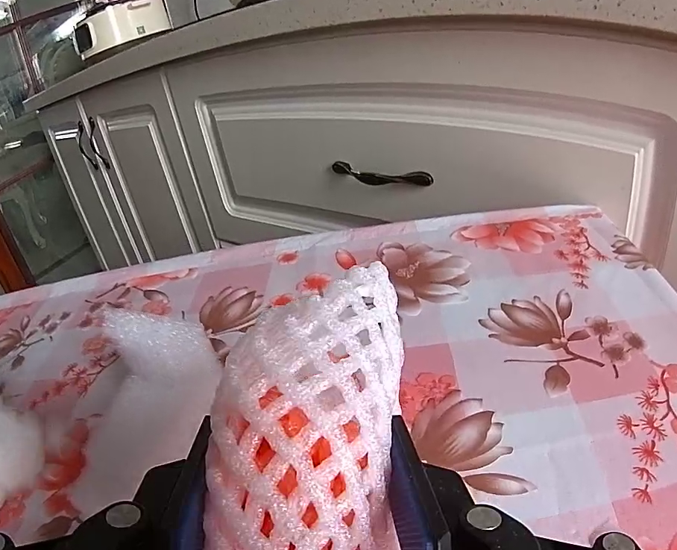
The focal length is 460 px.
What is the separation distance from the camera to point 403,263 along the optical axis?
321mm

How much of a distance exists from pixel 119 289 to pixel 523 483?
1.106 ft

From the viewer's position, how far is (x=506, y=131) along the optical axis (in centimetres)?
38.3

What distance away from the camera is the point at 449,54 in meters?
0.369

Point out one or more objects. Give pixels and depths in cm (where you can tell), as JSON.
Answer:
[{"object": "tablecloth", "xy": [558, 391], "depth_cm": 20.6}, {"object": "white foam fruit net", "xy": [306, 460]}, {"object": "rice cooker", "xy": [120, 23], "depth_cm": 103.9}]

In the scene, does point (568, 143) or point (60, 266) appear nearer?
point (568, 143)

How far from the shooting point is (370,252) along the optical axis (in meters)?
0.341

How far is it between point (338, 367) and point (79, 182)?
1.255 m

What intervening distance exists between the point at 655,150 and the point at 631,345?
0.188m

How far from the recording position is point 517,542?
0.217 feet

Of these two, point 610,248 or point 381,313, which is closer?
point 381,313

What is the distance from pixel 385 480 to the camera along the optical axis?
9.6 cm

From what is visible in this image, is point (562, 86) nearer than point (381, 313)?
No

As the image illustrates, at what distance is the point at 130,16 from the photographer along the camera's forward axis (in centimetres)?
104.8

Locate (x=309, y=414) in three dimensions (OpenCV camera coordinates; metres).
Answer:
(-0.006, 0.029, 0.093)

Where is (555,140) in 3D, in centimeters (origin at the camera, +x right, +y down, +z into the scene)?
(18.8, -11.9, 35.7)

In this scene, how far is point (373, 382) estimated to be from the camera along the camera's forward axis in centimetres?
10.5

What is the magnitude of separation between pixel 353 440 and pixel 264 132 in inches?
21.30
